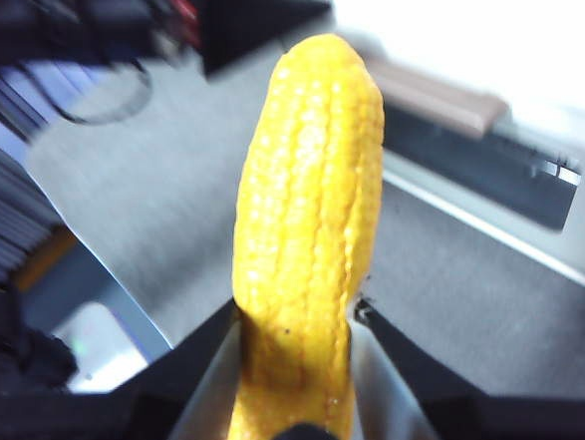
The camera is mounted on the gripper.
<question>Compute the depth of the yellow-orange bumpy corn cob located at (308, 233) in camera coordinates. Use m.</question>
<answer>Depth: 0.109 m.</answer>
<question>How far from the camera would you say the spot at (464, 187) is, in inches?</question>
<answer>14.3 in or so.</answer>
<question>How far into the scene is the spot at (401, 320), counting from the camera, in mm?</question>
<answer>Roughly 406 mm from the viewpoint.</answer>
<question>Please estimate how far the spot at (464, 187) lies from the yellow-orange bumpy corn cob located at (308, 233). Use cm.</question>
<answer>About 29.0 cm, straight-line.</answer>
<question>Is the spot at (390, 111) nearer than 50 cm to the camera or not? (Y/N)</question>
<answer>Y.</answer>
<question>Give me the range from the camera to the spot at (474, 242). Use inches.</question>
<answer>16.6 in, roughly.</answer>
